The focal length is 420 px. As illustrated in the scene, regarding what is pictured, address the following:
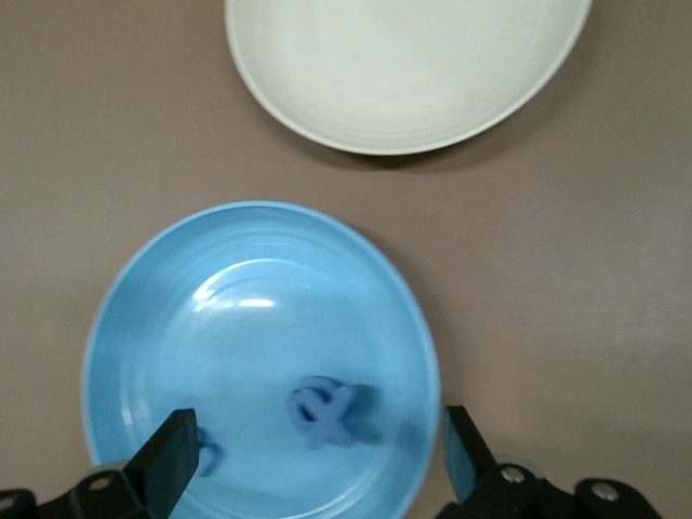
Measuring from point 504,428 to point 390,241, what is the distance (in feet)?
0.38

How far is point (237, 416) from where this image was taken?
24.2cm

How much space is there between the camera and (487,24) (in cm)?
23.4

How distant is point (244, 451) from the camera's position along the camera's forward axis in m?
0.24

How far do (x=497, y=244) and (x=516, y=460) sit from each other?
0.370 ft

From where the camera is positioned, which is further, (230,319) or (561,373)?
(230,319)

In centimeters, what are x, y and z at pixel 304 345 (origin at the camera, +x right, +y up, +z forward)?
(-2.5, -4.8, 23.9)

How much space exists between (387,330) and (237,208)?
0.347ft

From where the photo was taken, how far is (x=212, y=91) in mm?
273

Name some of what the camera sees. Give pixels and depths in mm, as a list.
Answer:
- blue letter (324, 414): 222 mm

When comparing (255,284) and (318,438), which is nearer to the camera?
(318,438)

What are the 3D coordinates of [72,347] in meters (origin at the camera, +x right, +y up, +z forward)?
(-0.182, -0.057, 0.274)

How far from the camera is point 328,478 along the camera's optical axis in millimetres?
229

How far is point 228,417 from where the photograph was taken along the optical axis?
0.24 meters

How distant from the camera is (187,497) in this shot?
0.780 feet

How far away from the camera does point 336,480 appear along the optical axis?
0.23 metres

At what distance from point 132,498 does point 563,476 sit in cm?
20.3

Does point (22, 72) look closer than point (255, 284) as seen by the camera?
No
